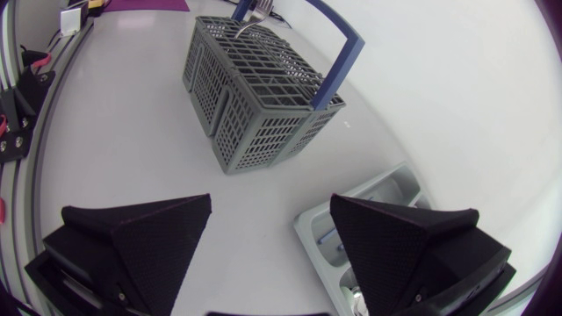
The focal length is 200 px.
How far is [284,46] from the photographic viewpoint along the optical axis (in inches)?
11.44

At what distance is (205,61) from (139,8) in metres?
0.55

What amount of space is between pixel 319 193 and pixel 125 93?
0.35 m

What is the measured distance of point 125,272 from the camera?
33mm

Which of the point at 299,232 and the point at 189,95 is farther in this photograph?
the point at 189,95

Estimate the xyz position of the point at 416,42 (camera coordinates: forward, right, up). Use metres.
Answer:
(0.493, 0.505, 0.371)

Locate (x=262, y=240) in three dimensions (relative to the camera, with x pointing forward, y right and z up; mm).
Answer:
(216, -13, -108)

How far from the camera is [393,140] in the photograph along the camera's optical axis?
23.91 inches

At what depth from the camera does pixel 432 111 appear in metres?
0.51

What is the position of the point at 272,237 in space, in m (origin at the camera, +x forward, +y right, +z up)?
(0.223, 0.000, -0.108)

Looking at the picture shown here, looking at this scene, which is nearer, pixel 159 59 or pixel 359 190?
pixel 359 190

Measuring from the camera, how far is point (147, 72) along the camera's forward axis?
11.52 inches

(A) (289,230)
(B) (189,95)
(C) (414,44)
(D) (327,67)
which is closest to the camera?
(A) (289,230)

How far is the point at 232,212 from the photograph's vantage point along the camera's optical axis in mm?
221

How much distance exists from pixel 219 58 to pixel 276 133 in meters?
0.11

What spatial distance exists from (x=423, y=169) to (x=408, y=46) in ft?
1.45

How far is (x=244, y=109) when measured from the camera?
0.608ft

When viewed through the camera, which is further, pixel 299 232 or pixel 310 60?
pixel 310 60

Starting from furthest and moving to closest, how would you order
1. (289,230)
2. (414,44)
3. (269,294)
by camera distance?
(414,44) > (289,230) > (269,294)

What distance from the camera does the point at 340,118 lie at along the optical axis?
0.49 metres

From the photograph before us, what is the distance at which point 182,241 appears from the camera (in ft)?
0.22

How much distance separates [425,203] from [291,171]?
1.143ft

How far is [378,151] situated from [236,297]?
48.8cm
